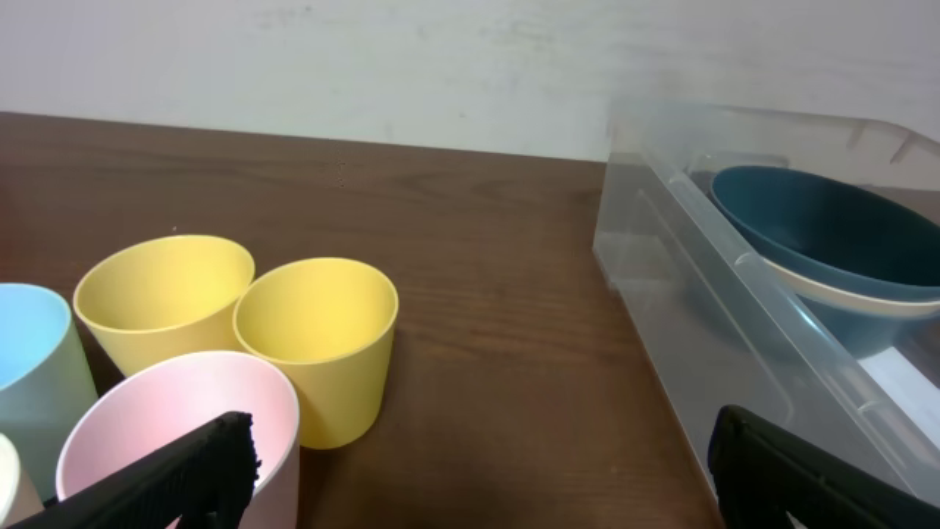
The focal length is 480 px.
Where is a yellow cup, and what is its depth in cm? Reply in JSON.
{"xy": [317, 309], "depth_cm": 27.4}
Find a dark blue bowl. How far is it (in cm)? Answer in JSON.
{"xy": [830, 229], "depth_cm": 40.2}
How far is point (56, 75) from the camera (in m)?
0.54
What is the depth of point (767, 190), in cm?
40.7
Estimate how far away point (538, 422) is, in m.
0.29
